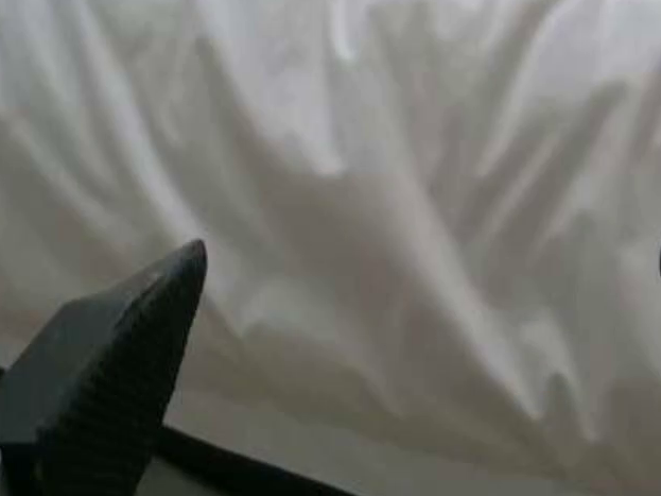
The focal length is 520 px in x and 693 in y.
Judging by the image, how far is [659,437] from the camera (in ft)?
0.729

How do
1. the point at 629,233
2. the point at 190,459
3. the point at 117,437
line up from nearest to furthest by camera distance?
the point at 117,437 → the point at 629,233 → the point at 190,459

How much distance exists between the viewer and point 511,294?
0.243 meters

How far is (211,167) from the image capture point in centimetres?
28.1

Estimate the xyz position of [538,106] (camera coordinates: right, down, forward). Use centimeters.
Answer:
(10.0, -5.1, 23.8)

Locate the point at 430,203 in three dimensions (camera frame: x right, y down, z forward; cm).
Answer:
(5.0, -1.7, 25.2)

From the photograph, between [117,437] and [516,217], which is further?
[516,217]

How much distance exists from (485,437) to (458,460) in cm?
2.1

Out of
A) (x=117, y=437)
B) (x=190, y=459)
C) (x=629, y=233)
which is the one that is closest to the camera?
(x=117, y=437)

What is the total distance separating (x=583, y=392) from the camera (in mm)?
233

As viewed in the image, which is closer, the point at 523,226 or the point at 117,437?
the point at 117,437

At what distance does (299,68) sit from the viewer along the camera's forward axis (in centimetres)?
26.9

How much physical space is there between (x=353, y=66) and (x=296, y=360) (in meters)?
0.119

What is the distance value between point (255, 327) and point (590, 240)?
17.3 centimetres

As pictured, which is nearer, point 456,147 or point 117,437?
point 117,437

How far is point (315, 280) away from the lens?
269mm

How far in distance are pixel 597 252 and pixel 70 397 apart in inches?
8.71

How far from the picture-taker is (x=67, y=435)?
7.6 centimetres

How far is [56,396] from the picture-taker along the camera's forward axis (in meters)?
0.078

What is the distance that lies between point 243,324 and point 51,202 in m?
0.127

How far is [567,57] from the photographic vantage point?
23.6cm

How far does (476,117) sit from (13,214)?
0.889 feet

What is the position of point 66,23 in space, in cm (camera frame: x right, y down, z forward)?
(-14.6, -9.4, 30.6)
